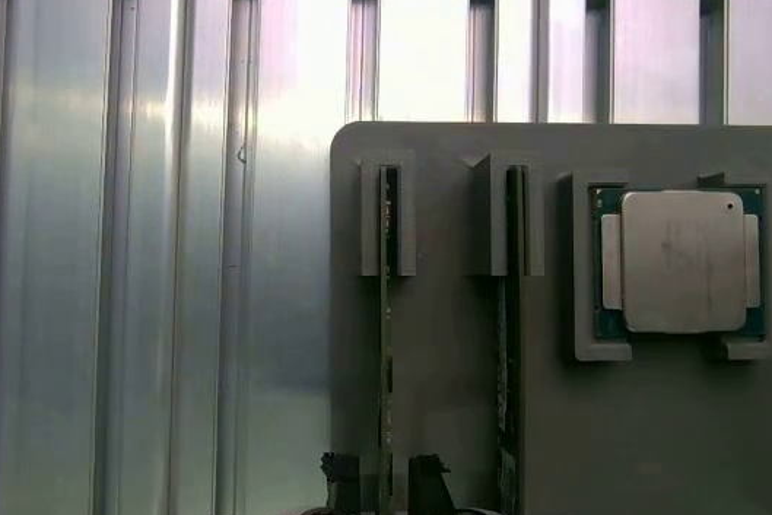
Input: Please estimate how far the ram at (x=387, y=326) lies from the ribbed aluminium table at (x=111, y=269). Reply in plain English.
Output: roughly 9.4 cm
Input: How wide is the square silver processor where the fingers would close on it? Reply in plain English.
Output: 3.7 cm
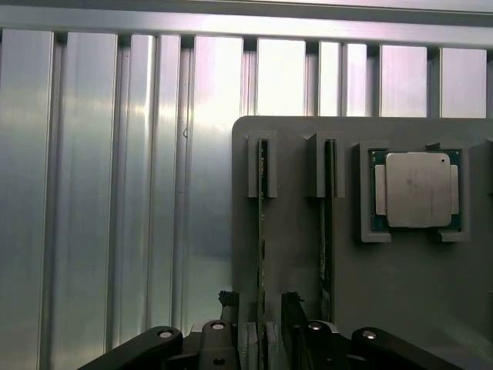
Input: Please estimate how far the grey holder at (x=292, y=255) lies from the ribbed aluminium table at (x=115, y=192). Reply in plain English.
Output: roughly 11.5 cm
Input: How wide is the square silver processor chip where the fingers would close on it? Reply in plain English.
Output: 3.8 cm
